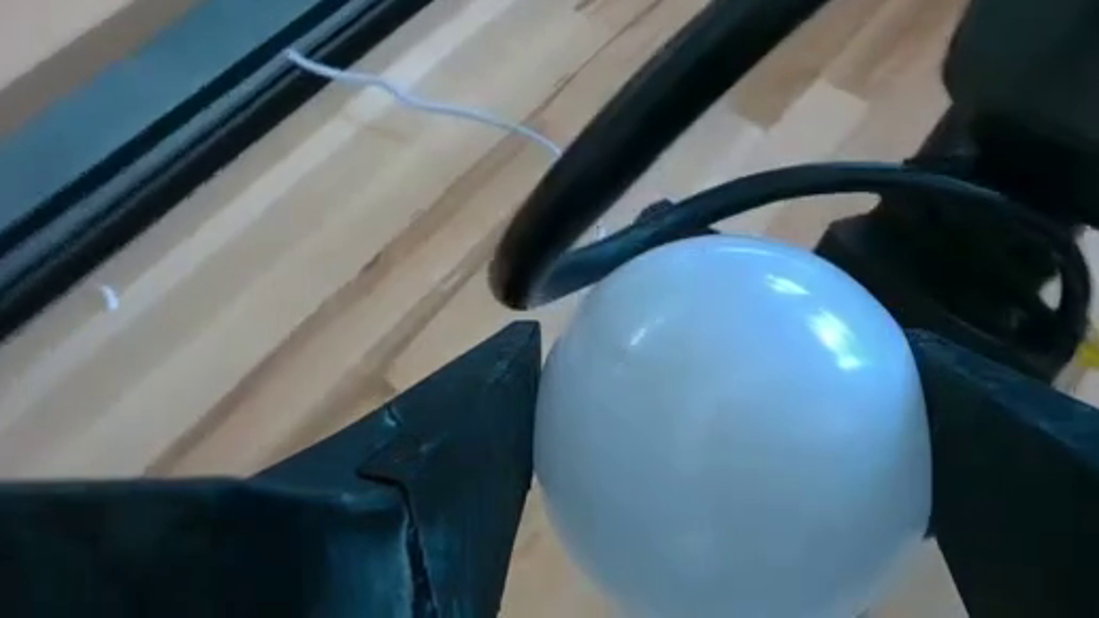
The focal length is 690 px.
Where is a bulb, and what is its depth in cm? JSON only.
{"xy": [731, 425], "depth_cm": 8.3}
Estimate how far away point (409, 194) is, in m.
0.42
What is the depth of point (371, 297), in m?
0.39
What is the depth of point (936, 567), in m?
0.29
